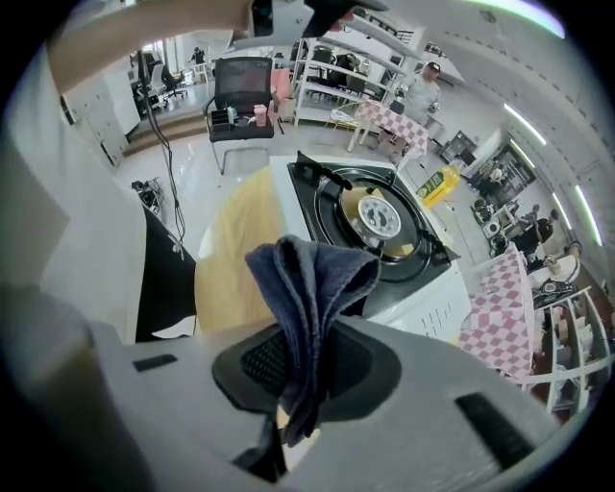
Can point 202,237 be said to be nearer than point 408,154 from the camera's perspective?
Yes

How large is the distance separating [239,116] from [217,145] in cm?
64.0

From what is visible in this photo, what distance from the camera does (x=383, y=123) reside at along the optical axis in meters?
1.311

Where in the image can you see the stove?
(375, 231)

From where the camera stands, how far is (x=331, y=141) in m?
1.894

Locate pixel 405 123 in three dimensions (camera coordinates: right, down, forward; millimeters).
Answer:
(1083, -1331, 1173)

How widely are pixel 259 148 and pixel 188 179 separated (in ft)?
2.811

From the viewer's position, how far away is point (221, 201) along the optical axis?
1076 millimetres

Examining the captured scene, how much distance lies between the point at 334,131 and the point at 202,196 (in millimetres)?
2318

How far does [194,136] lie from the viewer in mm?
1403

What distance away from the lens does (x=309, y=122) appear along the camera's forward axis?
6.929 feet

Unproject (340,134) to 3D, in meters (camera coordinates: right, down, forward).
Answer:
(0.545, -1.846, 2.117)

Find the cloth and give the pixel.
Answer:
(312, 288)

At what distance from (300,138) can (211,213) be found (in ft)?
5.124

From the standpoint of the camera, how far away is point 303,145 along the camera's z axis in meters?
1.683

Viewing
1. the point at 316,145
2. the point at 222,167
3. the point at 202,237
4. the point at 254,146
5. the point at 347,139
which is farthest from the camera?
the point at 347,139

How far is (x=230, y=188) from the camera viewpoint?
114.8 cm

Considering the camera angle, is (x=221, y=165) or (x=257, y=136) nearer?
(x=257, y=136)

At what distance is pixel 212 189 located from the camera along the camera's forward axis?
1.105 m
